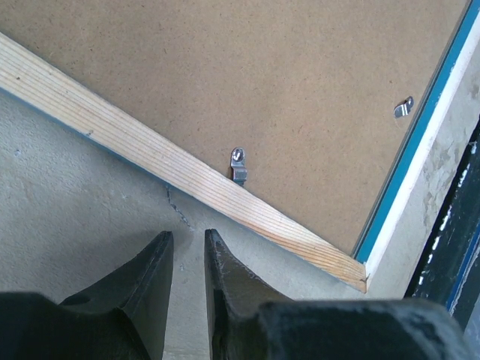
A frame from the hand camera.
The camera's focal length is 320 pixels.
> distance from camera to the metal clip at 237,161? A rough figure will do.
0.15 meters from the camera.
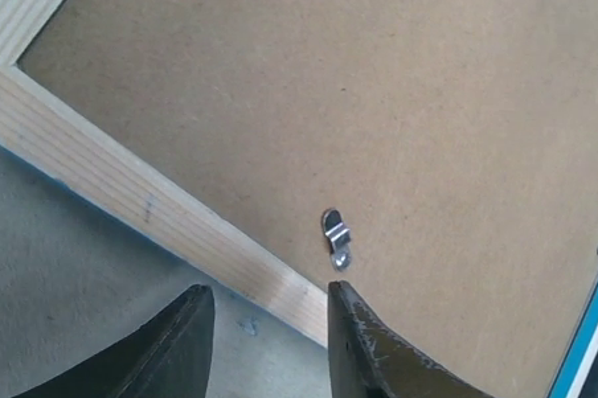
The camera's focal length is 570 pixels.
> distance from camera to the metal clip at 336,233? A rough figure will do.
0.19 meters from the camera.
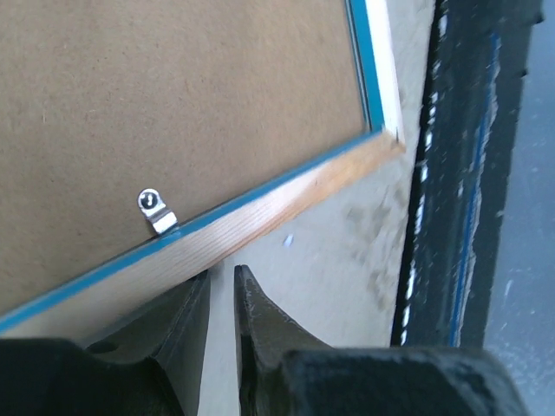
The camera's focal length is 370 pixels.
> distance from camera to the metal clip at 159,216? A rough figure will do.
0.14 meters from the camera.
